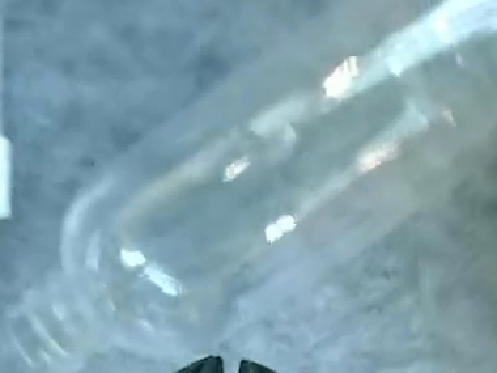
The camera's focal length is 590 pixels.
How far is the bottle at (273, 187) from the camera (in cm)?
14.2
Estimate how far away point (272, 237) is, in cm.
14.5
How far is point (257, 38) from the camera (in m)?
0.138
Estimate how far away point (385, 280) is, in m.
0.149
